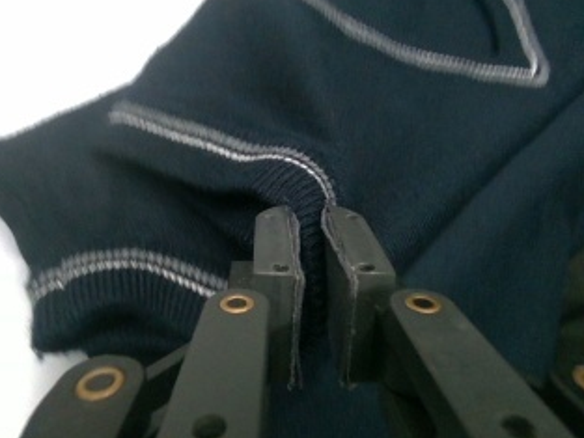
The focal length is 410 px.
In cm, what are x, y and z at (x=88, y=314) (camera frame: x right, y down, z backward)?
(-5.7, 2.7, -10.9)

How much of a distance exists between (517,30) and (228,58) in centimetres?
16.6

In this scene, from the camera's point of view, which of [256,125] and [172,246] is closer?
[172,246]

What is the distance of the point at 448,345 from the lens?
2.43 inches

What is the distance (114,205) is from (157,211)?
15mm

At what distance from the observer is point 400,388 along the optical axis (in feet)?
0.23

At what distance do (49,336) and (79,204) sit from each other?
0.04m

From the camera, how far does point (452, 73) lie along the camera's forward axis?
0.20m

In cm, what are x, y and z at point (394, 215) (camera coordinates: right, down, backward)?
(3.7, -0.1, -14.8)

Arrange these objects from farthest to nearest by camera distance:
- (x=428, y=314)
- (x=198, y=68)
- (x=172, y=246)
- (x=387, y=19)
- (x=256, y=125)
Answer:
(x=387, y=19)
(x=198, y=68)
(x=256, y=125)
(x=172, y=246)
(x=428, y=314)

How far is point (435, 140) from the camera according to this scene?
17.5cm

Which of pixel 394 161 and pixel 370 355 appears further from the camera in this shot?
pixel 394 161

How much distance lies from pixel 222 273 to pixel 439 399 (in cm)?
7.1

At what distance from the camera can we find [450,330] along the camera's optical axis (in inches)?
2.58

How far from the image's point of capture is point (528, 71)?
21.0 cm

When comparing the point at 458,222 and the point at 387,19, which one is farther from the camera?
the point at 387,19

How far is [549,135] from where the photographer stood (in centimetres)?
19.9

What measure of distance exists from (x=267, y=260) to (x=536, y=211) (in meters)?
0.15

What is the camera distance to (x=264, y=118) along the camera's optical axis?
0.14 meters

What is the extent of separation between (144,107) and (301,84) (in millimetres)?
58

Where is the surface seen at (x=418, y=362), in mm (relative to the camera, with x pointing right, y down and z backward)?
(18, 21, -60)

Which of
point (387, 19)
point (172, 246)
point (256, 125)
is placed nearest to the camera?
point (172, 246)

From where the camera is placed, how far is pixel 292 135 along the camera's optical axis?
0.13 meters
